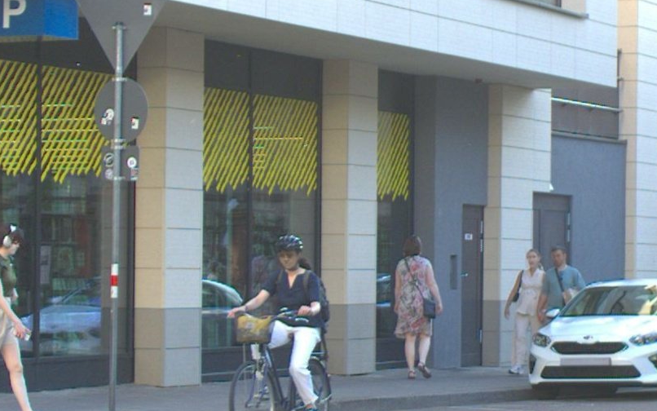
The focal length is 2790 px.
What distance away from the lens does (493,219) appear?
38.1m

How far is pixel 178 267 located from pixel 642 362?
6.01m

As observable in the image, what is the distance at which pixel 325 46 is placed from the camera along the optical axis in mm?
29942

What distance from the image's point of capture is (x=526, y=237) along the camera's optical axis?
127 ft

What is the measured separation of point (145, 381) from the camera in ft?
97.5

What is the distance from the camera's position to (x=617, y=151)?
140 ft

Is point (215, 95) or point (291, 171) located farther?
point (291, 171)

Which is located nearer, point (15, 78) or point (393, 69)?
point (15, 78)

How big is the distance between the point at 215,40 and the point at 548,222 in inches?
428

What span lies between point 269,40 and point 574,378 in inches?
240

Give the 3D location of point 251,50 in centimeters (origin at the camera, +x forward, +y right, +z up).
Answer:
(3069, -85, 169)

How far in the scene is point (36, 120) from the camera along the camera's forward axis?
27550 mm

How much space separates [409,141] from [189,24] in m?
10.8

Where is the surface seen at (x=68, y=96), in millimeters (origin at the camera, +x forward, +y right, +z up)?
(28131, -2611, 1085)

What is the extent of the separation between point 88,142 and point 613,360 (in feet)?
24.9

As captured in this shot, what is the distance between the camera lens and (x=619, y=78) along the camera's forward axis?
38.3 m

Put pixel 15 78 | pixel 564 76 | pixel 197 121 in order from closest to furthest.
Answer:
pixel 15 78, pixel 197 121, pixel 564 76

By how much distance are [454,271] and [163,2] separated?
455 inches

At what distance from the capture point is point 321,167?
33722 millimetres

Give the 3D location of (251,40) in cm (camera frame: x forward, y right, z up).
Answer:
(2944, -81, 172)

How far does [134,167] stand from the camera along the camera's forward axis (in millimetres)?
25384

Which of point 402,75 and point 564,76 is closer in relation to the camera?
point 402,75

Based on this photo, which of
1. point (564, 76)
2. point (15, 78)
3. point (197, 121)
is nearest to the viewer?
point (15, 78)
